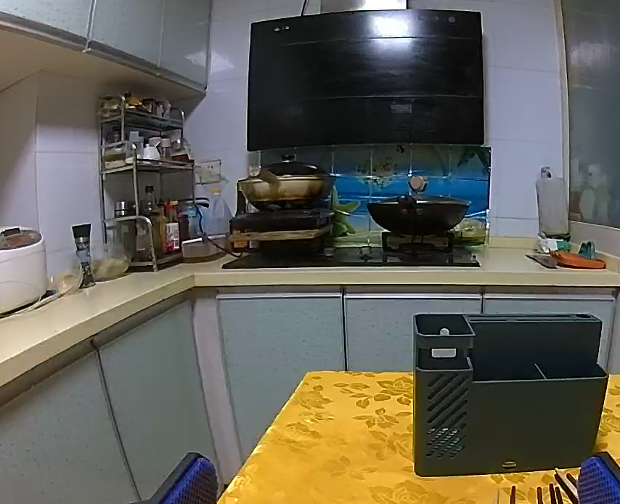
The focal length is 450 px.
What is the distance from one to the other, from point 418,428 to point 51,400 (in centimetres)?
65.4

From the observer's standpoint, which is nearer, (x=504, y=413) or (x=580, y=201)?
(x=504, y=413)

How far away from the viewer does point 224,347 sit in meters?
1.275

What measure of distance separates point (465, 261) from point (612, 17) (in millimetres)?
894

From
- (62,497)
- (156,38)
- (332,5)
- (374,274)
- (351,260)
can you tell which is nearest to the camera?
(62,497)

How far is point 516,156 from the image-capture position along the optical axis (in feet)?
5.067

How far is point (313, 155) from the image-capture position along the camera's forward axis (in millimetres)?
1717

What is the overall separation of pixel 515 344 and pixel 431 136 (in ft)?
3.905

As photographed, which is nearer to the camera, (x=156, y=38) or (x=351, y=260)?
(x=351, y=260)

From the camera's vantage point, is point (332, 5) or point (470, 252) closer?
point (470, 252)

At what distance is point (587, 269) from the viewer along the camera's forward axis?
1072mm

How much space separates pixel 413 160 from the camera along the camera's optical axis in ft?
5.364

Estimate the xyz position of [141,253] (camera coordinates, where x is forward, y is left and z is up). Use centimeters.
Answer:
(141.4, 55.9, 1.4)

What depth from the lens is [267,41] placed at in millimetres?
1572

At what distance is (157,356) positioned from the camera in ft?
3.506

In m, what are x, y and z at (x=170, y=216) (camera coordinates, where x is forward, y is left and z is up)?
(1.597, 0.512, 0.144)

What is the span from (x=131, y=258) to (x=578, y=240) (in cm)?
150.6

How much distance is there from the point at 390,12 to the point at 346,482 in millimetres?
1548

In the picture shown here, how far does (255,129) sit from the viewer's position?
1.620 metres

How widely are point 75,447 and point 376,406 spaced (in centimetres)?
59.3

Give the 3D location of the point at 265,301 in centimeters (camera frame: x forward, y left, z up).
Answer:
(122.6, 12.3, -13.1)

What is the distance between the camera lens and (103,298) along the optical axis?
1017 mm

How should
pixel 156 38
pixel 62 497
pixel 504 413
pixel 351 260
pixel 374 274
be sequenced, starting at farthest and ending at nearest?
pixel 156 38 → pixel 351 260 → pixel 374 274 → pixel 62 497 → pixel 504 413
